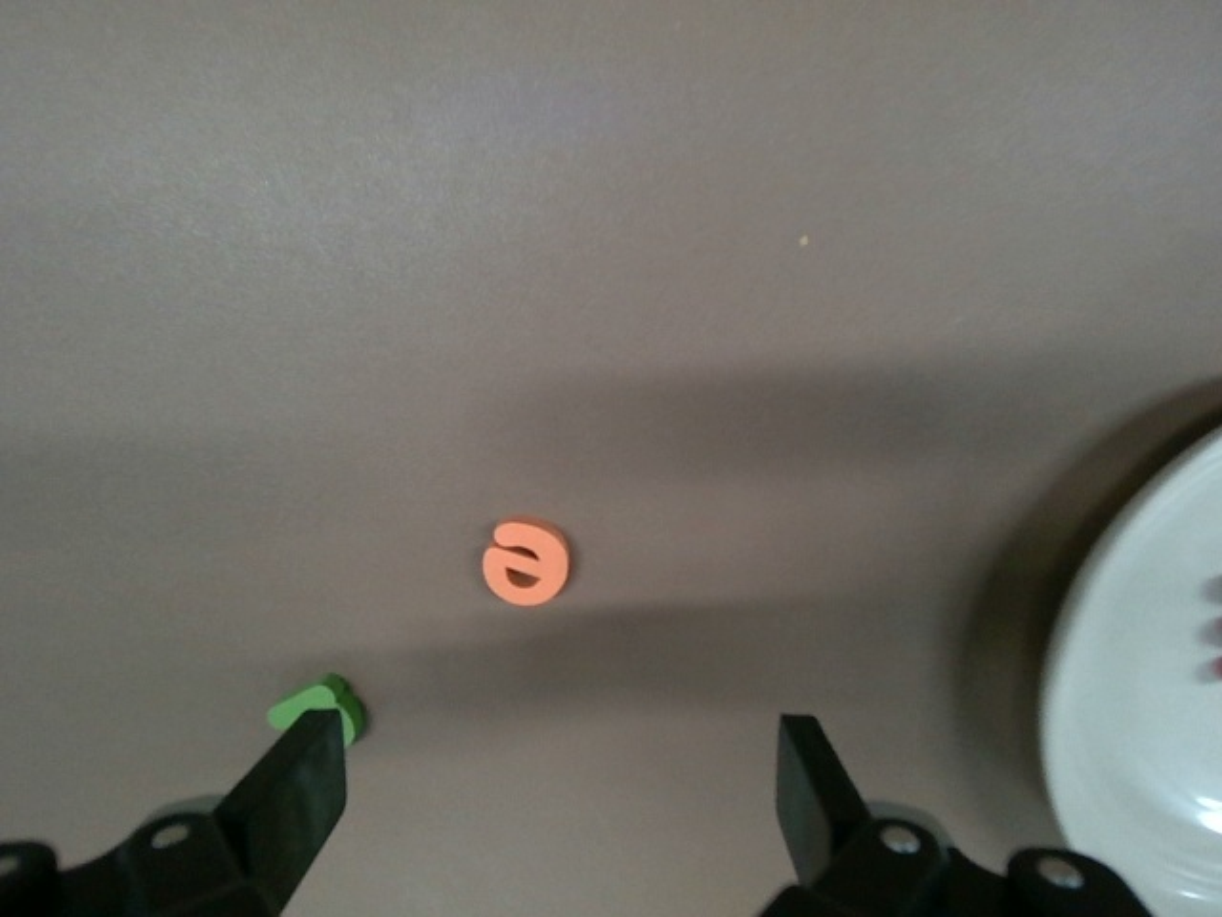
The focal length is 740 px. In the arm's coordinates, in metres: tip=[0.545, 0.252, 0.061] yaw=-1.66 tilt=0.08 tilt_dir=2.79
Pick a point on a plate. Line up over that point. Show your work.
Plate: at (1131, 696)
Where the gripper would land: (583, 611)
Gap right in the picture ≈ 0.171 m
Gap up in the picture ≈ -0.027 m
Picture right, in the arm's axes = (cos(yaw), sin(yaw)) = (cos(-1.66), sin(-1.66)) = (-0.089, -0.996)
Picture up, in the arm's axes = (-sin(yaw), cos(yaw)) = (0.996, -0.089)
Move = gap right × picture right + gap up × picture up = 0.171 × (-0.089, -0.996) + (-0.027) × (0.996, -0.089) = (-0.042, -0.168) m
Target = tip + move = (0.545, 0.252) + (-0.042, -0.168) = (0.503, 0.084) m
Distance to move = √((-0.042)² + (-0.168)²) = 0.173 m
Lined up to begin with (within 0.02 m)? 0.173 ≥ 0.02, so no
